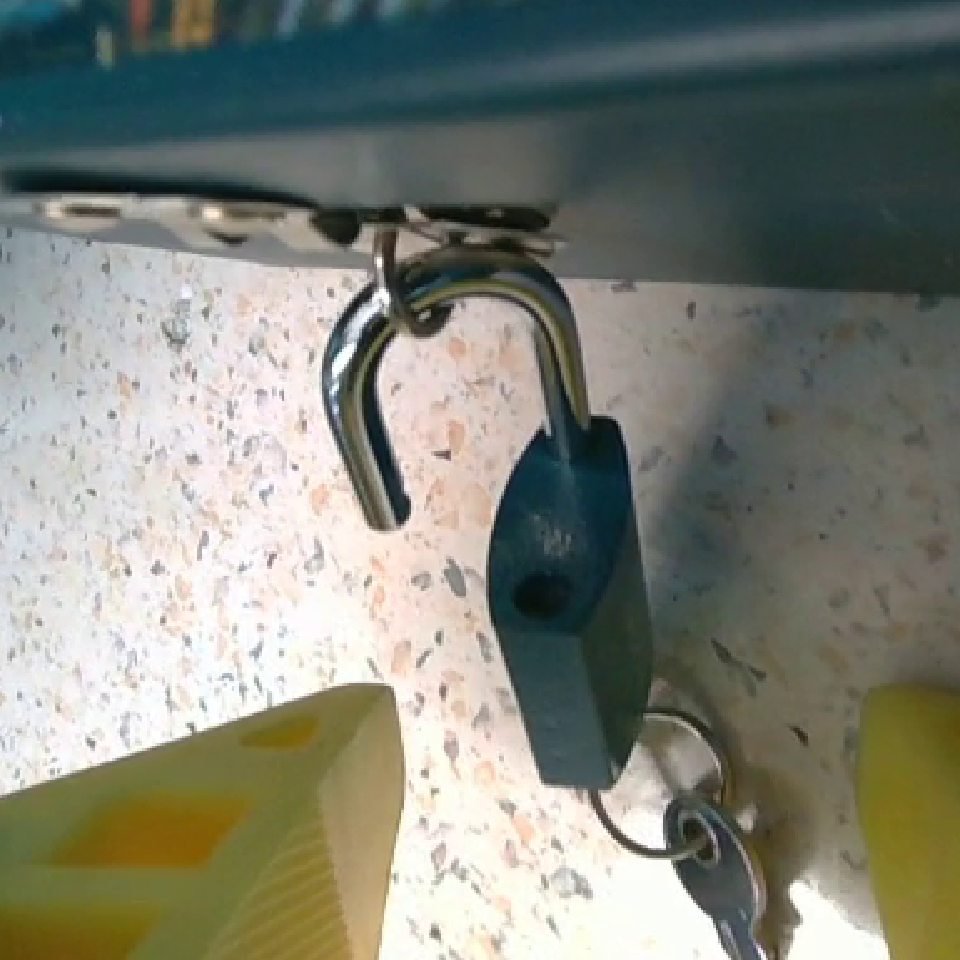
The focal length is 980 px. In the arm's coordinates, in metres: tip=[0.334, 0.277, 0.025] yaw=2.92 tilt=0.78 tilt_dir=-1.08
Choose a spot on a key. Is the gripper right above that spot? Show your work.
Key: pixel (724, 883)
Where the gripper would land: (629, 734)
Gap right in the picture ≈ 0.003 m
Gap up in the picture ≈ -0.019 m
Picture right, in the arm's axes = (cos(yaw), sin(yaw)) = (cos(2.92), sin(2.92)) = (-0.976, 0.220)
Picture up, in the arm's axes = (-sin(yaw), cos(yaw)) = (-0.220, -0.976)
Move = gap right × picture right + gap up × picture up = 0.003 × (-0.976, 0.220) + (-0.019) × (-0.220, -0.976) = (0.001, 0.019) m
Target = tip + move = (0.334, 0.277) + (0.001, 0.019) = (0.335, 0.296) m
Length of the move = √(0.001² + 0.019²) = 0.019 m
Lined up (within 0.02 m)? 0.019 < 0.02, so yes
